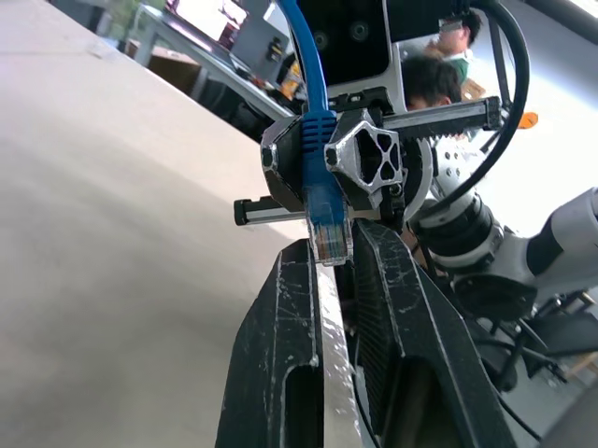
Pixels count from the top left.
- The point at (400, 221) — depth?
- 15.6 cm.
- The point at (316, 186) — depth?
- 9.7 cm.
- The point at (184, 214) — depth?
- 30.7 cm.
